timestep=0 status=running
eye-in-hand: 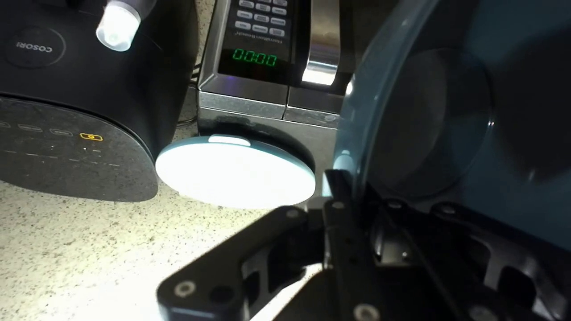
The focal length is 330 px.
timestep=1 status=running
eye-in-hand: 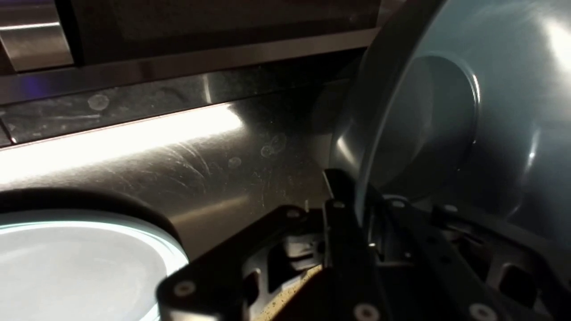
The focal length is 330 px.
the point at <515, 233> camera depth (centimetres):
10.8
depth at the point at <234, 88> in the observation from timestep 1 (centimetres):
23.8
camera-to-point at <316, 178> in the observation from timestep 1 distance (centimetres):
34.8
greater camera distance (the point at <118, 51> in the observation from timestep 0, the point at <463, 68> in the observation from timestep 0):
point at <118, 51> in the observation from timestep 0
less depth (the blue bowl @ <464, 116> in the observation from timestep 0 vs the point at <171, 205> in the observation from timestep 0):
blue bowl @ <464, 116> in the observation from timestep 0
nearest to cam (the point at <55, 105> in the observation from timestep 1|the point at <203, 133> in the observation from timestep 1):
point at <55, 105> in the observation from timestep 1
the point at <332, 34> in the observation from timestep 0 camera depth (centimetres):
32.8
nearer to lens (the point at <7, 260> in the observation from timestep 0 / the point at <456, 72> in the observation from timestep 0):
point at <456, 72> in the observation from timestep 0
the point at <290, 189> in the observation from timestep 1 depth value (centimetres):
33.8
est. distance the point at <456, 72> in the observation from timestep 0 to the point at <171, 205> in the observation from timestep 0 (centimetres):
53.6
